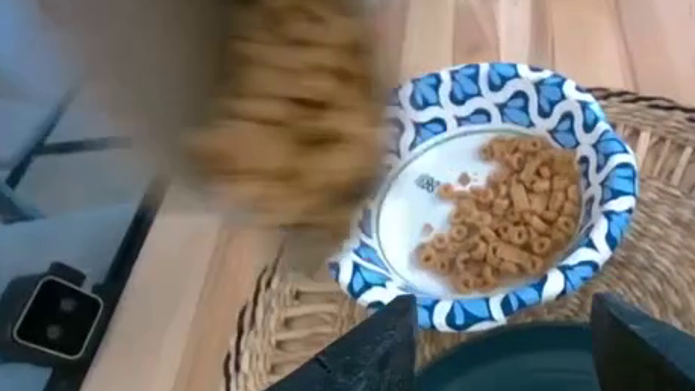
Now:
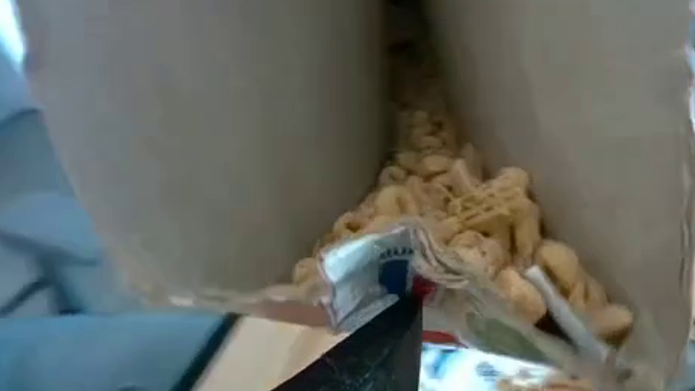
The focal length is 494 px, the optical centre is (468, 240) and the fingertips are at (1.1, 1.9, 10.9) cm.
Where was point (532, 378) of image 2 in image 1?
[473, 181]
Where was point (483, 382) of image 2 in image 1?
[425, 194]
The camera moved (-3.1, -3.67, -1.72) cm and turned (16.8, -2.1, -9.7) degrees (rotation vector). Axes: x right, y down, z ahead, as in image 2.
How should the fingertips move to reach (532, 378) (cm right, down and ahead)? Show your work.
In image 1: (473, 181)
Lens distortion: small
With the camera's turn undone = (473, 181) rotated by (-16.8, 2.1, 9.7) degrees = (489, 330)
Shift in y = 330 - 378 = -48 px
Pixels from centre = 330 - 240 = 90 px
Depth = (focal length * move down - pixels from centre * move ahead) / shift = (494 * (-3.67) - 90 * (-1.72)) / (-48) = (-1812.98 - (-154.8)) / (-48) = -1658.18 / (-48) = 34.5 cm
Right of the camera = (x - centre x) * depth / focal length = (532 - 468) * 34.5 / 494 = 4.5 cm
Down from the camera = (y - centre y) * depth / focal length = (378 - 240) * 34.5 / 494 = 9.6 cm
From the fingertips = (right, down, depth) - fingertips = (4.5, 9.6, 34.5) - (1.1, 1.9, 10.9) = (3.4, 7.7, 23.6) cm
Would the fingertips close on that exact spot? no
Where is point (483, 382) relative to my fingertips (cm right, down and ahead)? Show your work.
In image 1: (425, 194)
Lens distortion: small
With the camera's turn undone = (425, 194) rotated by (-16.8, 2.1, 9.7) degrees = (439, 334)
Shift in y = 334 - 382 = -48 px
Pixels from centre = 334 - 240 = 94 px
Depth = (focal length * move down - pixels from centre * move ahead) / shift = (494 * (-3.67) - 94 * (-1.72)) / (-48) = (-1812.98 - (-161.68)) / (-48) = -1651.3 / (-48) = 34.4 cm
Right of the camera = (x - centre x) * depth / focal length = (483 - 468) * 34.4 / 494 = 1.0 cm
Down from the camera = (y - centre y) * depth / focal length = (382 - 240) * 34.4 / 494 = 9.9 cm
From the fingertips = (right, down, depth) - fingertips = (1.0, 9.9, 34.4) - (1.1, 1.9, 10.9) = (-0.1, 8.0, 23.5) cm
Would the fingertips close on that exact spot? no
